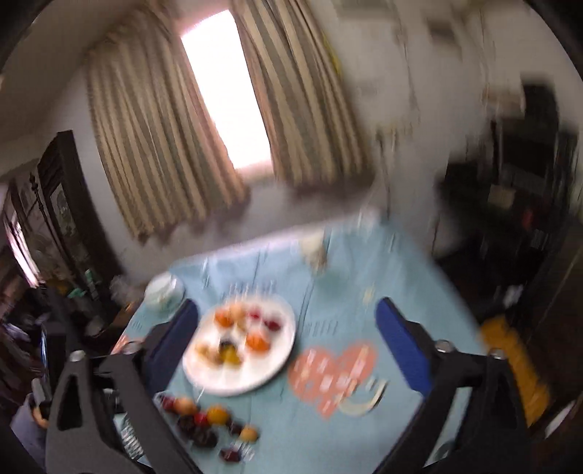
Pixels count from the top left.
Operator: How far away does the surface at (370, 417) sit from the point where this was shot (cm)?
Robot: ~22.6 centimetres
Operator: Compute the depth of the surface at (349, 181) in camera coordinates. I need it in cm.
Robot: ~114.2 centimetres
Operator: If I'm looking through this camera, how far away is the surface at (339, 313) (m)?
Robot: ~0.428 metres
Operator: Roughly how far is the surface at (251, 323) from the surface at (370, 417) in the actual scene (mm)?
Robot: ~325 millimetres
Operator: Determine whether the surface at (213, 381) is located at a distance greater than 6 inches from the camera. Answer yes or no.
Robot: Yes
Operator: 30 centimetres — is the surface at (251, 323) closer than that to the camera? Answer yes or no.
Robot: No
